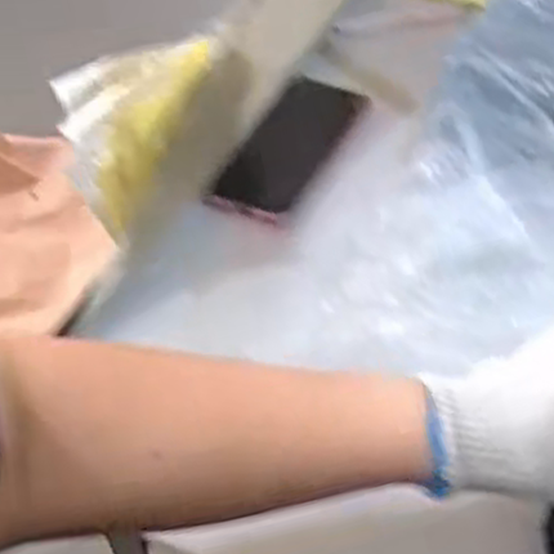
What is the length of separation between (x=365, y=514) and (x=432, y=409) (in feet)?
0.427

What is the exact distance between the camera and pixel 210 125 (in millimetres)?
692

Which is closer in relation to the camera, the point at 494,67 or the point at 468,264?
the point at 468,264

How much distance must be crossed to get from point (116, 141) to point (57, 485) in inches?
10.80

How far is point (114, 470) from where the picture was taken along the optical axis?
0.391m

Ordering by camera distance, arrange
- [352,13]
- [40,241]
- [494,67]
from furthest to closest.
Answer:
[40,241], [352,13], [494,67]

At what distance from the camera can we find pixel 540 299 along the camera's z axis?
56.2 centimetres

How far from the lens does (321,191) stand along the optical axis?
0.697 meters

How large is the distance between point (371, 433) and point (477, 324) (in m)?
0.175

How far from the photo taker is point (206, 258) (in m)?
0.663

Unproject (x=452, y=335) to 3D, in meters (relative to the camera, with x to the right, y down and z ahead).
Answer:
(0.111, 0.037, 0.558)

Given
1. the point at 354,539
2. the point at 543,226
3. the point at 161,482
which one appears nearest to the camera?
the point at 161,482

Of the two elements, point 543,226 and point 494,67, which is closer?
point 543,226

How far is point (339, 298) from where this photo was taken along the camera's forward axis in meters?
0.593

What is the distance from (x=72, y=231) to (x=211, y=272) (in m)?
0.607

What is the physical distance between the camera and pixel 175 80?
62.4 cm

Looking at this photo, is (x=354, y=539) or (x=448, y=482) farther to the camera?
(x=354, y=539)

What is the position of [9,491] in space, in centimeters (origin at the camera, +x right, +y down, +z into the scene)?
(-10.6, 8.6, 38.4)

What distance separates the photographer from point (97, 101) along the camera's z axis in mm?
634

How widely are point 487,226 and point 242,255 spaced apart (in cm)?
18.7

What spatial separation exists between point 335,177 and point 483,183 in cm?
15.6

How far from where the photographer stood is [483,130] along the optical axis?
607 mm

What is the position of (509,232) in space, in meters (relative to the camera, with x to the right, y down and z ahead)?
(0.151, -0.029, 0.568)
